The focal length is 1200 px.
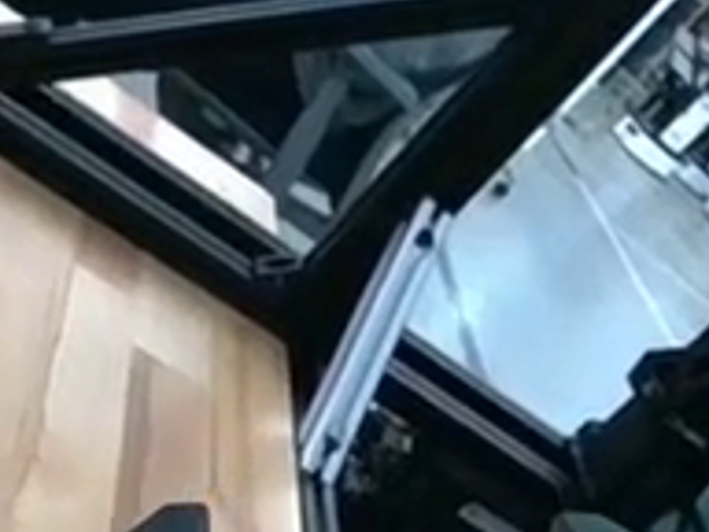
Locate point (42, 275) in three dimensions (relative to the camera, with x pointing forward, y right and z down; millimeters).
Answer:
(526, -139, 5)

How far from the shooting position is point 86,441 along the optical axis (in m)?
0.46

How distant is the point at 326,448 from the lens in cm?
57.0

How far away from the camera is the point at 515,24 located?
57.4 cm

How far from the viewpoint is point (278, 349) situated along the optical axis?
63.7 cm

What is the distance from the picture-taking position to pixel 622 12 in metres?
0.57

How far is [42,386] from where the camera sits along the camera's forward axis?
46.5 cm

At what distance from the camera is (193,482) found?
1.599 ft

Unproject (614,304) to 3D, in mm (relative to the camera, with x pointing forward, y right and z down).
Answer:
(3655, 781, 123)

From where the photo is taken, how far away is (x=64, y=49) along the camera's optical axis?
0.56 metres

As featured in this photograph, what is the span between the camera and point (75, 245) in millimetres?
569

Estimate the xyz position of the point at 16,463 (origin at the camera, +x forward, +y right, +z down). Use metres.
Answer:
(0.418, -0.121, 0.071)

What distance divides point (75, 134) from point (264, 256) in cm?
11.9
